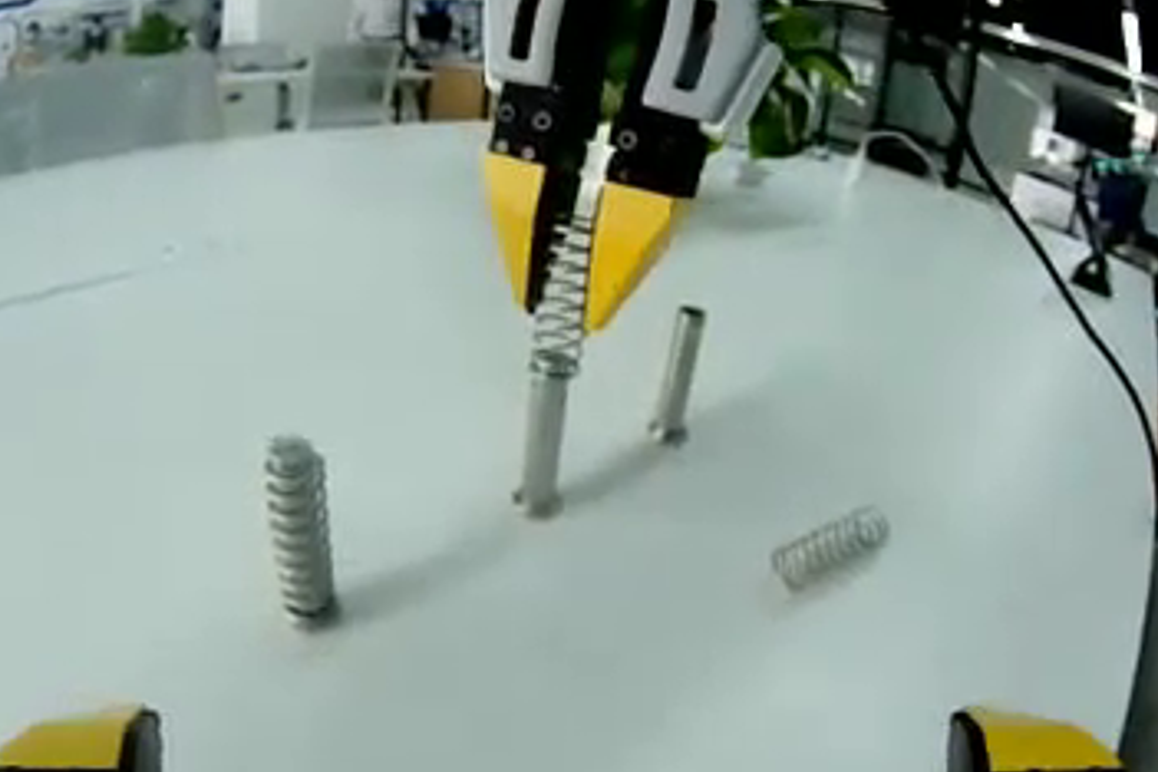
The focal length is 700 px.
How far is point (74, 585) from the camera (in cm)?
18.7
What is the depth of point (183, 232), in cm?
51.7
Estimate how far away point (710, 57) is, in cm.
15.8
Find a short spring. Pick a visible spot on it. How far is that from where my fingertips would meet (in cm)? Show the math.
Where the fingertips would meet: at (558, 750), depth ≈ 11.6 cm
Short spring: at (559, 318), depth ≈ 21.1 cm
Ahead = object depth - fingertip depth = 21.1 - 11.6 = 9.5 cm
Right of the fingertips ≈ 0.3 cm
Down from the fingertips ≈ -9.0 cm
Distance = √(ahead² + right² + down²) = √(9.5² + 0.3² + (-9.0)²) = 13.1 cm
